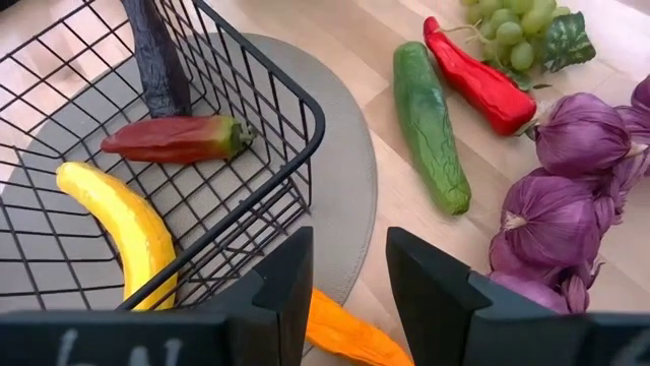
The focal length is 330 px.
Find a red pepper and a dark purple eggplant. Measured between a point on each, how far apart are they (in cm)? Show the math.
Red pepper: at (506, 106), depth: about 25.5 cm
Dark purple eggplant: at (166, 85), depth: about 28.8 cm
Gap across the image: about 28.3 cm
Depth gap = 28.8 - 25.5 = 3.3 cm
Distance = sqrt(gap across the image^2 + depth gap^2) = sqrt(28.3^2 + 3.3^2) = 28.5 cm
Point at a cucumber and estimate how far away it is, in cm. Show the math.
Pixel: (420, 103)
Edge pixels: (403, 137), (450, 123)
Span in pixels = sqrt((450 - 403)^2 + (137 - 123)^2) = 49 px
Real span: about 3.8 cm
Distance from the camera = focal length * real span / span in pixels = 330 * 3.8 / 49 = 25.6 cm
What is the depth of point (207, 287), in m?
0.26
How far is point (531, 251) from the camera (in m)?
0.18
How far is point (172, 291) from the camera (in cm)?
22.7
